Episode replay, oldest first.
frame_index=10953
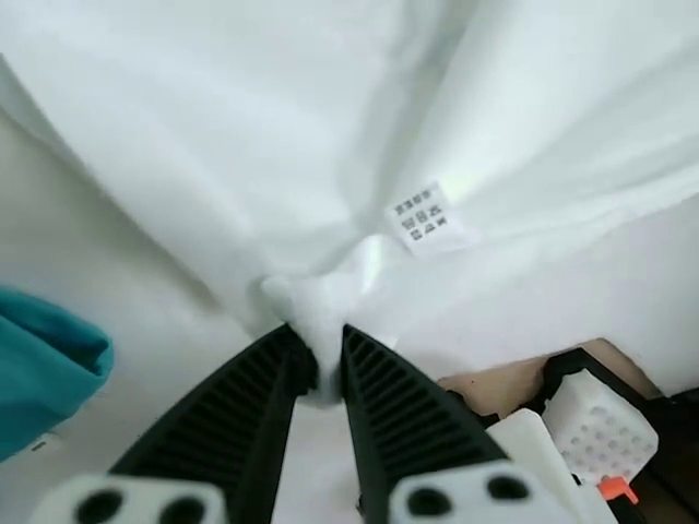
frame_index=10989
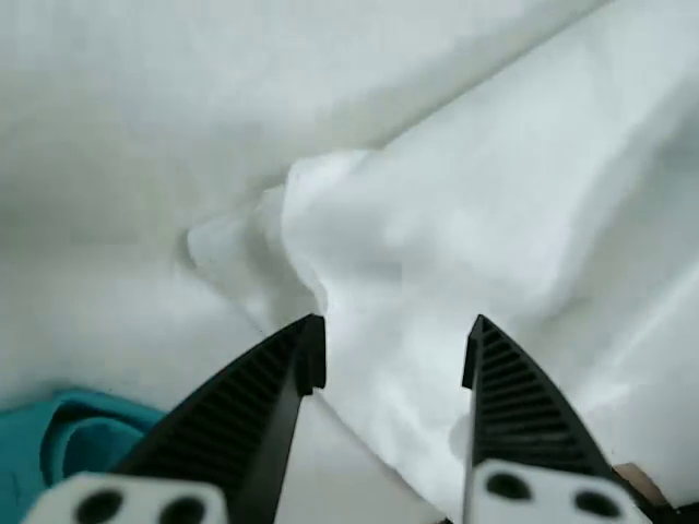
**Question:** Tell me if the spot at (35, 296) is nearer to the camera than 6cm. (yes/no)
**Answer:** No

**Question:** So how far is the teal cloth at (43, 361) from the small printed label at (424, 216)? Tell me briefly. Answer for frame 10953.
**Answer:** It comes to 12.1cm.

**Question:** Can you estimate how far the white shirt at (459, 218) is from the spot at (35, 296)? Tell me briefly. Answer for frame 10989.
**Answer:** I get 12.2cm.

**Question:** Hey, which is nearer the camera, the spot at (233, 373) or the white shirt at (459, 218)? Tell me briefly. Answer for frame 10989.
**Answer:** The nearer one is the spot at (233, 373).

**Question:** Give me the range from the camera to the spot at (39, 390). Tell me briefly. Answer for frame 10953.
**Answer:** 15.1cm.

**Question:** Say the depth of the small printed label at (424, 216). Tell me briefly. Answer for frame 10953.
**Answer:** Estimated at 14.3cm.

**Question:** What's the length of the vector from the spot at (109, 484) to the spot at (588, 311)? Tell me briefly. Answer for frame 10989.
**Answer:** I'd say 14.8cm.

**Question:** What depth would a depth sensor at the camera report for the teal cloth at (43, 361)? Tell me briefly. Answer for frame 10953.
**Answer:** It's about 14.7cm away.

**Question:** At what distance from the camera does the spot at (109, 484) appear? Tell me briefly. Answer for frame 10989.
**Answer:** Roughly 7.4cm from the viewpoint.

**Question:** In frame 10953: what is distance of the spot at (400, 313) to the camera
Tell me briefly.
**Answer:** 15.6cm or so.

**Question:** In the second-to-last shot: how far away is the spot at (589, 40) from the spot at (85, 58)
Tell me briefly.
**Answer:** It comes to 12.4cm.

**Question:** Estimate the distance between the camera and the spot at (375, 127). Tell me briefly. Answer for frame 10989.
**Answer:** Close to 12.4cm.

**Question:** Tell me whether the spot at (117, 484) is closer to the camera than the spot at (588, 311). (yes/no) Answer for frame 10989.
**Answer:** Yes

